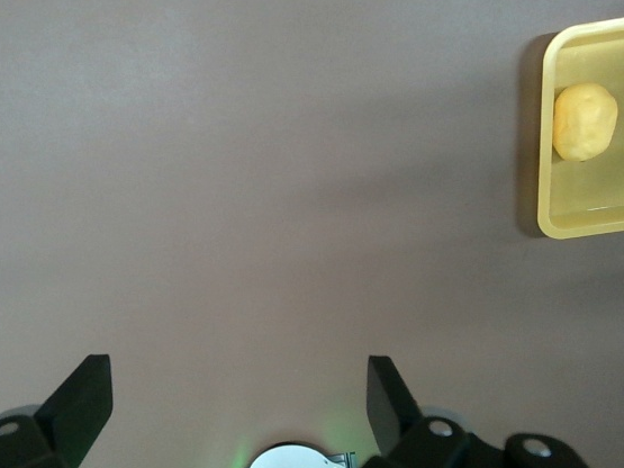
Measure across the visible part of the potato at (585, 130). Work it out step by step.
Actual size: about 9.1 cm
Endpoints: (585, 83), (585, 160)
Size in the image = 160 - 83 = 77 px
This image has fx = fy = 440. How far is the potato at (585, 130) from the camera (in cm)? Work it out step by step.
Depth = focal length * actual size / size in the image = 440 * 9.1 / 77 = 52.0 cm
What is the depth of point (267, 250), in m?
0.60
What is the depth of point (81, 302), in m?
0.62
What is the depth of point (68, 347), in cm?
64.7
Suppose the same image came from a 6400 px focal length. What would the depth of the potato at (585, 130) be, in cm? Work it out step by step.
Depth = focal length * actual size / size in the image = 6400 * 9.1 / 77 = 756.4 cm
